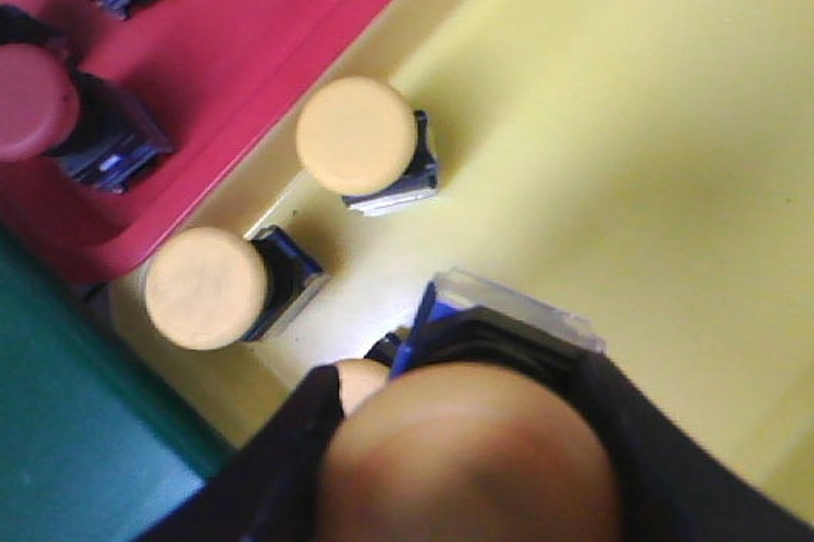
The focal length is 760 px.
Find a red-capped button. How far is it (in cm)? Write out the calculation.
Location: (19, 93)
Edge pixels: (20, 45), (20, 159)
Span in the image = 159 − 45 = 114 px
True span ≈ 3.7 cm
Distance = focal length × true span ÷ span in the image = 760 × 3.7 ÷ 114 = 24.7 cm
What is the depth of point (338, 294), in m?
0.31
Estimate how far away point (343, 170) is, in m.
0.24
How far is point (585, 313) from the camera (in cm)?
30.4
